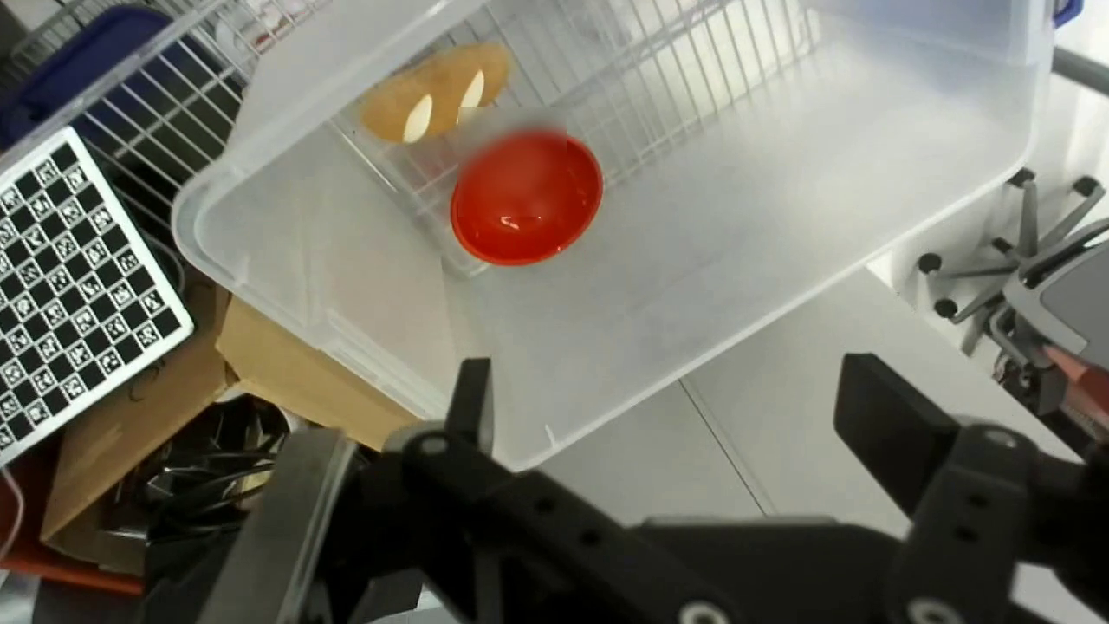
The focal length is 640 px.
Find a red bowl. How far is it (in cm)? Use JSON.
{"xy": [527, 198], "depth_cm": 68.2}
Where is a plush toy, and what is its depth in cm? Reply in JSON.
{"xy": [438, 90], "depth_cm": 52.9}
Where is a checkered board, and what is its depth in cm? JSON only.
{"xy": [78, 287], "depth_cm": 51.4}
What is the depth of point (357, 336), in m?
0.448
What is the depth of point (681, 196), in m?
0.678
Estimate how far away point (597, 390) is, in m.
0.583
